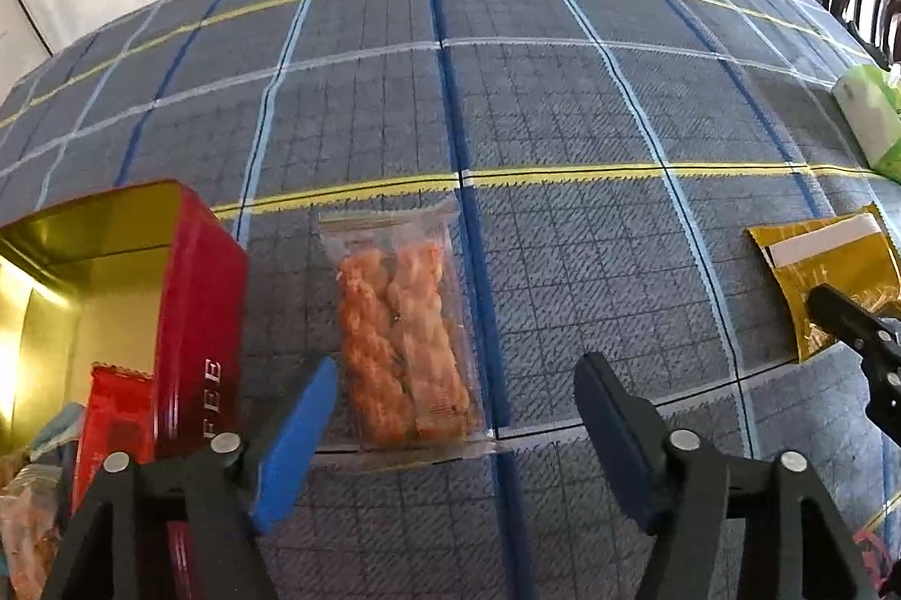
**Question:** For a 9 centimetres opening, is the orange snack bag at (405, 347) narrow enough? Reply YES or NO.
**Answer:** YES

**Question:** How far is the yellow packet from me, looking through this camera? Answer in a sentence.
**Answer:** It's roughly 15.7 centimetres from the lens.

